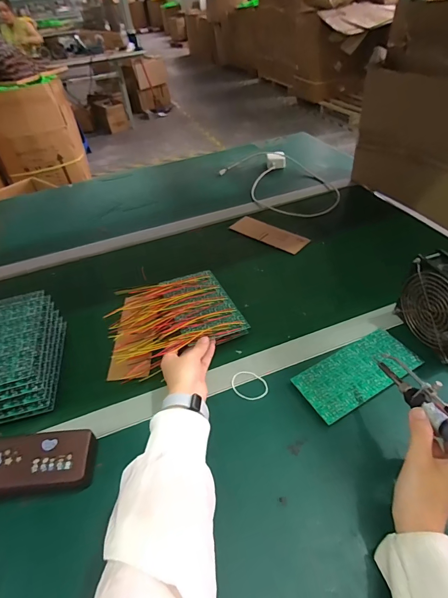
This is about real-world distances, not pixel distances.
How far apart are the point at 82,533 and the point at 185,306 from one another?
0.329 metres

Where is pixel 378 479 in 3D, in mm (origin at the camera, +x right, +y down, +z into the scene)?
(179, 208, 388)

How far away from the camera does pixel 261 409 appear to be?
0.457 metres

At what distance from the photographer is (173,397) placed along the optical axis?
38.2 cm

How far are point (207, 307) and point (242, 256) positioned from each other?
7.84 inches

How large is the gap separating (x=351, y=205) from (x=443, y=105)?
23.8 centimetres

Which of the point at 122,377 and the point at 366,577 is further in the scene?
the point at 122,377

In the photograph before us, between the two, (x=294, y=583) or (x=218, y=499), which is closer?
(x=294, y=583)

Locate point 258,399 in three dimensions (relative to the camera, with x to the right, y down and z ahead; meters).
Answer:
(0.048, 0.140, 0.466)

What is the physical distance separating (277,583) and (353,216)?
0.673 meters

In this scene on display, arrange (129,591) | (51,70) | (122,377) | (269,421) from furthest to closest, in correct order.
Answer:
(51,70) > (122,377) > (269,421) > (129,591)

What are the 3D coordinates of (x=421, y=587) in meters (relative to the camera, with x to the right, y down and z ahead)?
(0.163, 0.237, 0.277)

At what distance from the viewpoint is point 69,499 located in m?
0.385

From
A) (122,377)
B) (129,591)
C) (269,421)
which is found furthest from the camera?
(122,377)

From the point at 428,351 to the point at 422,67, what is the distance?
581 mm

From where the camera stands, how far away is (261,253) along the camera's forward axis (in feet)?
2.355

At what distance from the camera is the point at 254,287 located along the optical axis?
2.099ft

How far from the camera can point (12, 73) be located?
2103 mm

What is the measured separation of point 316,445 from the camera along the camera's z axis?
417 millimetres

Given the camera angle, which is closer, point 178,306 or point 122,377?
point 122,377

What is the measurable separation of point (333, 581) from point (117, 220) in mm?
847

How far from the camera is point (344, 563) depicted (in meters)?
0.333

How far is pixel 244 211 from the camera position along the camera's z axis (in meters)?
0.826
